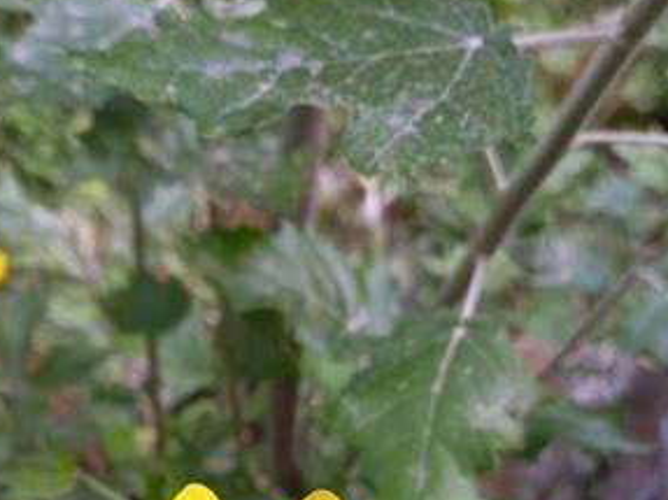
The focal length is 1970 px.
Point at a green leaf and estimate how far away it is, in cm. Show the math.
Position in the image: (345, 66)
Edges: (94, 56), (527, 84)
Size in pixels = √((527 − 94)² + (84 − 56)²) = 434 px
Physical size ≈ 6.0 cm
Distance from the camera = focal length × physical size / size in pixels = 1970 × 6.0 / 434 = 27.2 cm
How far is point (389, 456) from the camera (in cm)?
29.7
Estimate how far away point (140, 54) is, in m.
0.272
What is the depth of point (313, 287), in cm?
34.7
